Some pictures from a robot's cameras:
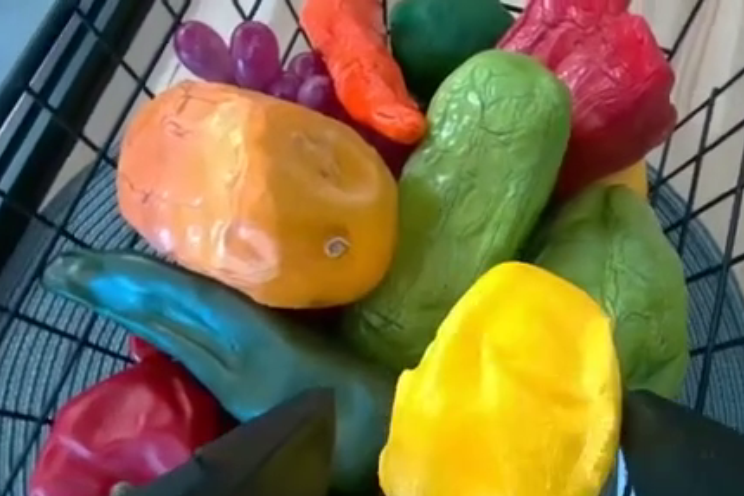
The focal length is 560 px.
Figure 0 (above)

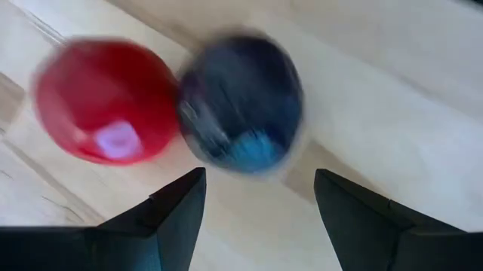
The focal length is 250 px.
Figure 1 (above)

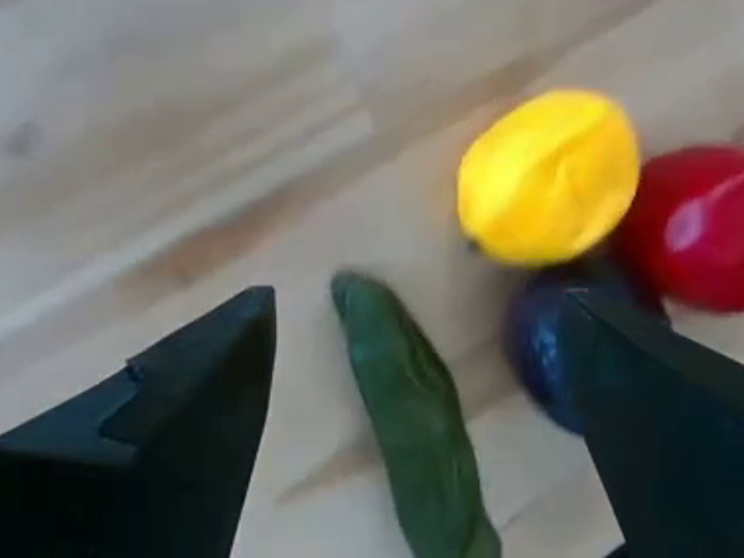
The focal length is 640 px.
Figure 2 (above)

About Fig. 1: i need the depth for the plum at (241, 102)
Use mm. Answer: 98 millimeters.
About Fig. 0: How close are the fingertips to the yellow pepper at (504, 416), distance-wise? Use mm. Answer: 3 millimeters.
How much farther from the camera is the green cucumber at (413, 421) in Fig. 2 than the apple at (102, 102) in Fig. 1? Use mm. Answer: 121 millimeters.
